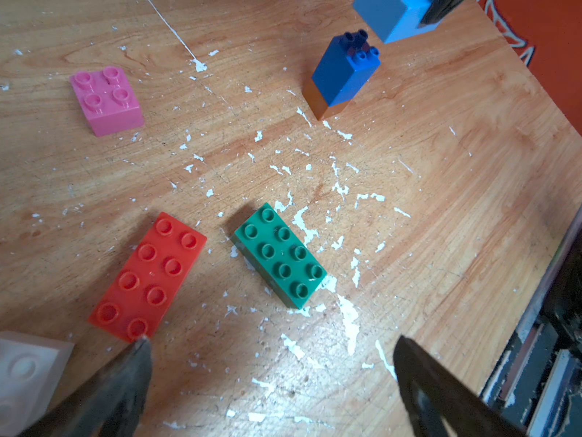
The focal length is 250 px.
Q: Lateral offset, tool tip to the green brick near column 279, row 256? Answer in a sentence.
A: My estimate is 0.7 centimetres to the right.
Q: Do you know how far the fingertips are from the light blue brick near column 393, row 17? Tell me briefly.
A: Roughly 17.1 centimetres.
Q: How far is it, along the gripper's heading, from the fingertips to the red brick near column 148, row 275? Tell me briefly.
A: Approximately 4.5 centimetres.
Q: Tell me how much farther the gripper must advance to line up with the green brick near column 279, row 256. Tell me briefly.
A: Approximately 7.1 centimetres.
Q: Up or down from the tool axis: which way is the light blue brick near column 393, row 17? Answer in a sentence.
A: Go up.
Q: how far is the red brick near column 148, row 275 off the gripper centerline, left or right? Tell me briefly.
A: Something like 6.8 centimetres to the left.
